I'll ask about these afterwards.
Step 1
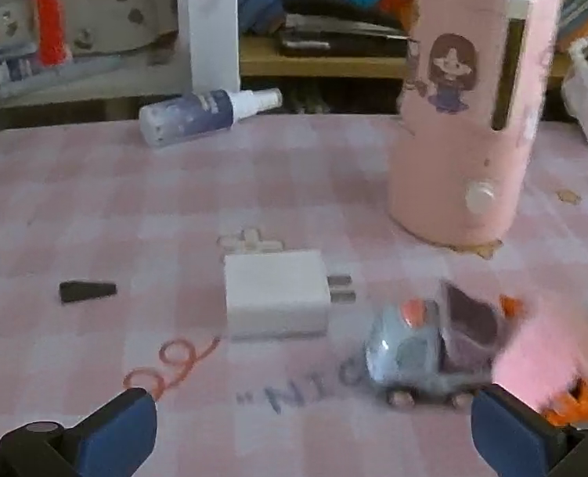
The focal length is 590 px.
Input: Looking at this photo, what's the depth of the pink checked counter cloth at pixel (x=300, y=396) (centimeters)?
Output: Approximately 26.3 centimeters.
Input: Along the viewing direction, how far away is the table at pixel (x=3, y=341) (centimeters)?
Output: Approximately 28.2 centimeters.
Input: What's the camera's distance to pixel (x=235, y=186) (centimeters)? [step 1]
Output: Approximately 40.2 centimeters.
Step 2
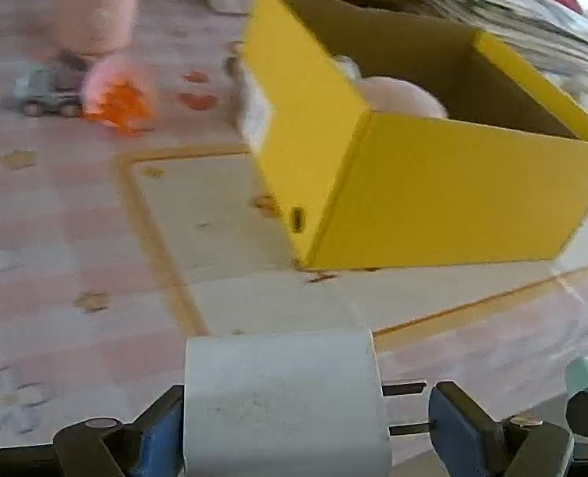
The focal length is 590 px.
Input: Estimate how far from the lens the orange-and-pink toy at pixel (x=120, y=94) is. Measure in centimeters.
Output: Approximately 40.3 centimeters.
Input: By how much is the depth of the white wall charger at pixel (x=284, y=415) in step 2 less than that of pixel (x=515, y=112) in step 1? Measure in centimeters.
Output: 17.5 centimeters.
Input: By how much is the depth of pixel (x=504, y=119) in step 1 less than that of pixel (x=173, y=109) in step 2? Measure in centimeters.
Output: 18.6 centimeters.
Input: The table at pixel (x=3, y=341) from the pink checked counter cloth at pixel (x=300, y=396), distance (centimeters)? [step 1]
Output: Approximately 16.1 centimeters.
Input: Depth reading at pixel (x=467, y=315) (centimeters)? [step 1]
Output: Approximately 25.0 centimeters.
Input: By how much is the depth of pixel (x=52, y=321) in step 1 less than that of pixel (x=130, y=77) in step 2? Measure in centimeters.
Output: 12.0 centimeters.
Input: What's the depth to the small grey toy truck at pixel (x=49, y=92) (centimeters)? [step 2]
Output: Approximately 41.6 centimeters.
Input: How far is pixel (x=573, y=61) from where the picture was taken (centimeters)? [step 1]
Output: Approximately 48.6 centimeters.
